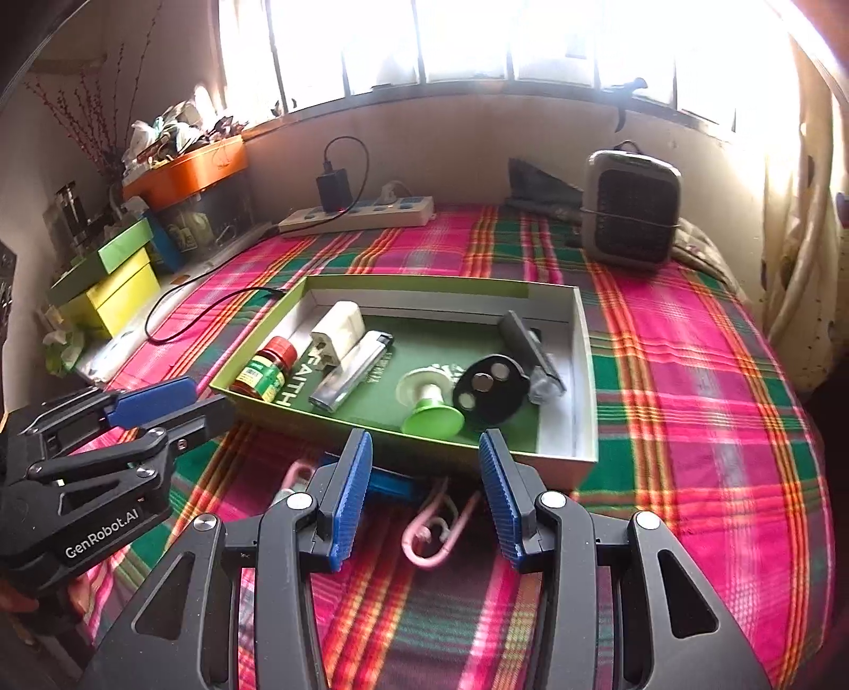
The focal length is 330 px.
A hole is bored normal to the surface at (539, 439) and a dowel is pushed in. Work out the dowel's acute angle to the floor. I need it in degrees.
89°.
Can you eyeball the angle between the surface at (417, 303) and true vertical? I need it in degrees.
16°.
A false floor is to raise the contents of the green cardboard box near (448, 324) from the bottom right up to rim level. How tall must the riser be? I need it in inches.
1.3 inches.
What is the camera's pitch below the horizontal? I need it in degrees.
41°.
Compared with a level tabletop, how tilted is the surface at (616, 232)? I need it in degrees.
86°.
